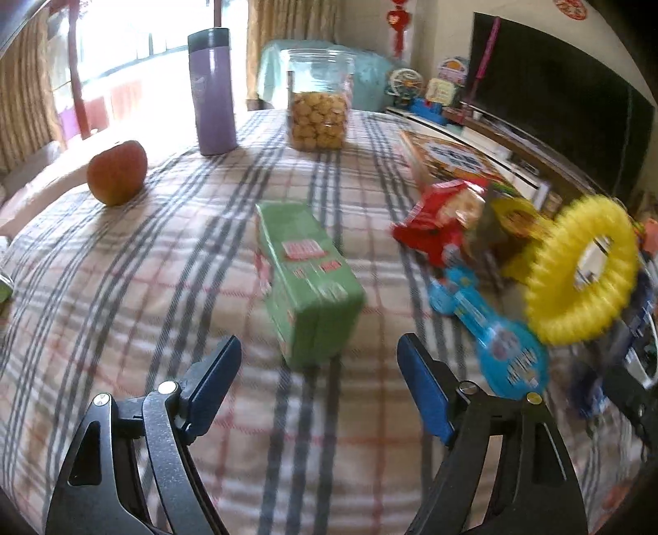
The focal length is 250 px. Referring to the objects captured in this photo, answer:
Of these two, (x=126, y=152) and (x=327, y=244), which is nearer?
(x=327, y=244)

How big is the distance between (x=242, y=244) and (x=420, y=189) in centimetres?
20.9

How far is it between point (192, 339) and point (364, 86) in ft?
5.99

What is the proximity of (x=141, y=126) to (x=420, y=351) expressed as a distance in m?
3.83

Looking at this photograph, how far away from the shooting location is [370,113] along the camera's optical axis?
49.9cm

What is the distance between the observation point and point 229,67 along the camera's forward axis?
0.831 feet

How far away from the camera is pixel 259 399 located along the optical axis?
0.12m

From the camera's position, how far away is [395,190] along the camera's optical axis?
0.26 metres

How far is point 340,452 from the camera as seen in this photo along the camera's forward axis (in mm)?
101

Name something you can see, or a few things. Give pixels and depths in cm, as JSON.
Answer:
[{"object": "green carton", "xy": [309, 280], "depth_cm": 10.4}, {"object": "red wrapper", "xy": [435, 222], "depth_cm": 16.4}, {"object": "apple", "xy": [117, 173], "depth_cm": 22.0}, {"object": "light-blue packet", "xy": [493, 328], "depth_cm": 12.4}]

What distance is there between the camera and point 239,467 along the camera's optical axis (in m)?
0.09

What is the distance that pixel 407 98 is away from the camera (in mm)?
1404

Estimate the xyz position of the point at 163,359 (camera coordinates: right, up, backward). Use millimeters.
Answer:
(-91, -53, -124)

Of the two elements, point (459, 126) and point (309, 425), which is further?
point (459, 126)

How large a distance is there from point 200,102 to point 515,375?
0.43 m

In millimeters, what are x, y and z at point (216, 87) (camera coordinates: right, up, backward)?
(-136, 247, -258)

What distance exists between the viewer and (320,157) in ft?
1.02

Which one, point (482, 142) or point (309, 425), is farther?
point (482, 142)
